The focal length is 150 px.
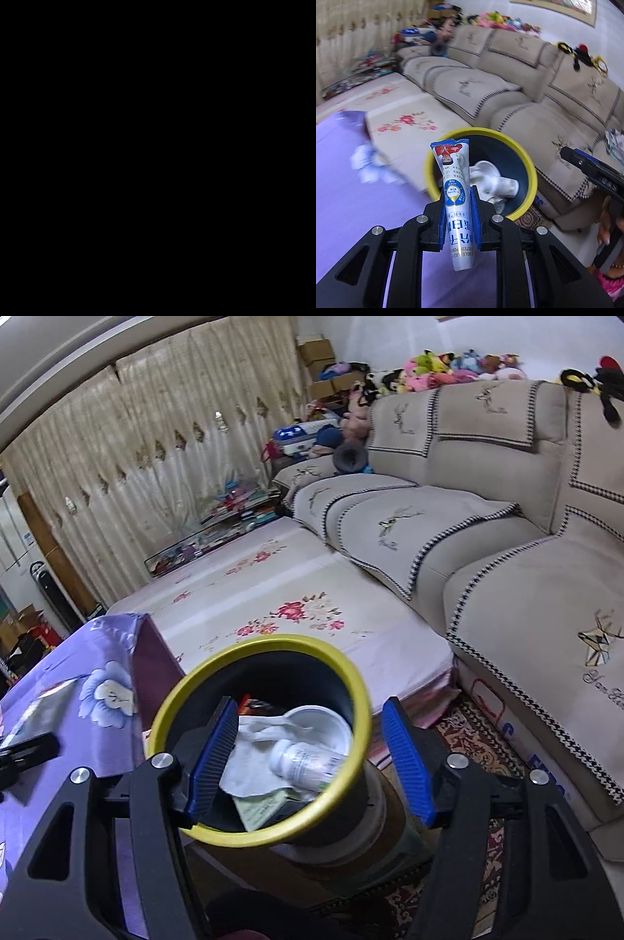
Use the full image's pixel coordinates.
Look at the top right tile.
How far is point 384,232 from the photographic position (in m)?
0.056

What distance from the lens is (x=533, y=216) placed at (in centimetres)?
90.4

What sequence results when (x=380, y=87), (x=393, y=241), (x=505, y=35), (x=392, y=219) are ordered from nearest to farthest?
(x=393, y=241), (x=392, y=219), (x=505, y=35), (x=380, y=87)

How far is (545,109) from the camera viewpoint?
3.066ft

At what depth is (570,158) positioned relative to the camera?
0.548ft

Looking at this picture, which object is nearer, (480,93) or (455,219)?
(455,219)

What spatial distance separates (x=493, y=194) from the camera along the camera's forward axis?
1.076 feet

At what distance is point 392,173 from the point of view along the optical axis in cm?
19.5

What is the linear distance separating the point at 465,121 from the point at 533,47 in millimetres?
949

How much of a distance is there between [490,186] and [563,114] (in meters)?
0.996

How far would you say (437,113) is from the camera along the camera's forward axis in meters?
1.168

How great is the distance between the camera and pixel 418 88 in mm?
1445

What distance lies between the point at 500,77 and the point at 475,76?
0.275 meters

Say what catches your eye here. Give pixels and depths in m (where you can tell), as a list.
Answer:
- yellow-rimmed dark bin (527,163): 0.316 m
- purple-clothed table (328,189)
- white tube (456,180): 0.103 m

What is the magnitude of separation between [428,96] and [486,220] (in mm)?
1463

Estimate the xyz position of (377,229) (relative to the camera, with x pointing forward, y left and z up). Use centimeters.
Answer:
(5.7, 4.7, -3.9)

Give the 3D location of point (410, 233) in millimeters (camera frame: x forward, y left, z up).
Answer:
(59, 29, -39)

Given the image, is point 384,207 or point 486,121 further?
point 486,121
